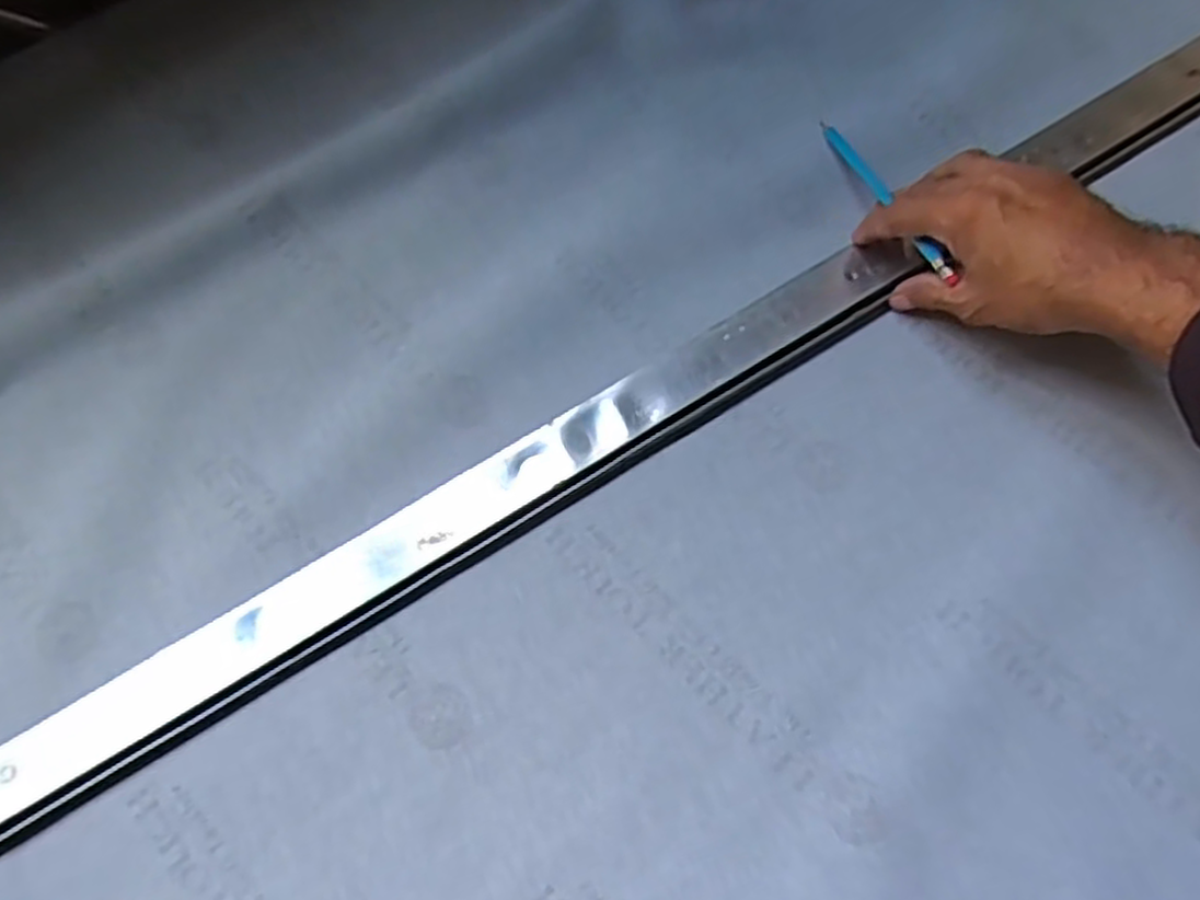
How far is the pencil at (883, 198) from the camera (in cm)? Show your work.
Edges: (820, 123), (957, 280)
Real size across the line of sight ≈ 13.0 cm
Apparent size = sqrt((957 - 820)^2 + (280 - 123)^2) = 208 px
Focal length ≈ 820 px
Depth = focal length * real size / apparent size = 820 * 13.0 / 208 = 51.2 cm
